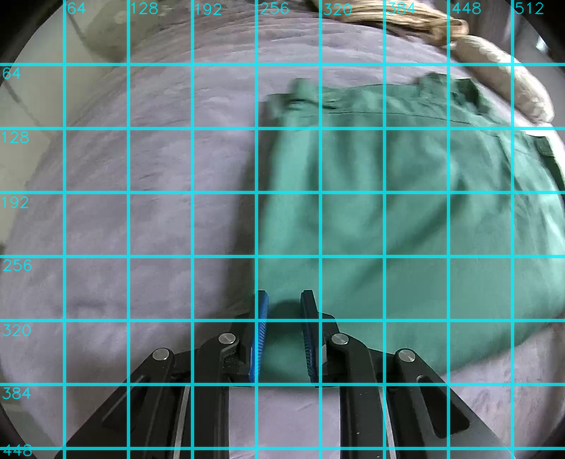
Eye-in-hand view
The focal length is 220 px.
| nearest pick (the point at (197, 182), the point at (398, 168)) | The point at (398, 168) |
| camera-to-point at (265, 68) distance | 25 cm |
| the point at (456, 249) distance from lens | 12 cm |
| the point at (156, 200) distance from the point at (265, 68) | 25 cm |
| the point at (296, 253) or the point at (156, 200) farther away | The point at (156, 200) |
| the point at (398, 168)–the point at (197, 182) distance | 17 cm |
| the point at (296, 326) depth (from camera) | 12 cm |
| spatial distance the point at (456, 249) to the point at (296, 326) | 12 cm |
